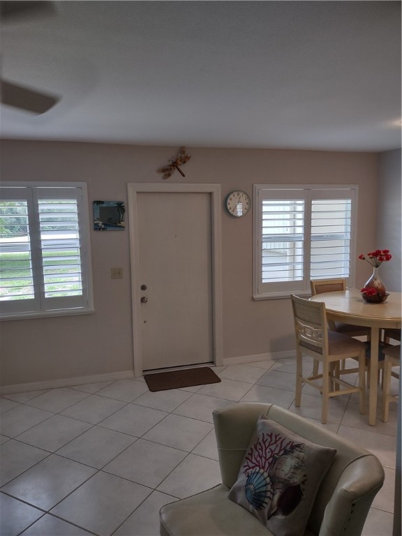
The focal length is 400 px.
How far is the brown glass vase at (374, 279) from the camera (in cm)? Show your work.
Opposite edges: (375, 267), (376, 290)
Physical size ≈ 20.8 cm
Size in the image = √((376 − 375)² + (290 − 267)²) = 23 px
Depth = focal length × physical size ÷ size in the image = 400 × 20.8 ÷ 23 = 361.7 cm
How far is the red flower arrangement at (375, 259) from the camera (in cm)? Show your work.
Opposite edges: (360, 259), (390, 251)
Physical size ≈ 28.1 cm
Size in the image = √((390 − 360)² + (259 − 251)²) = 31 px
Depth = focal length × physical size ÷ size in the image = 400 × 28.1 ÷ 31 = 362.6 cm
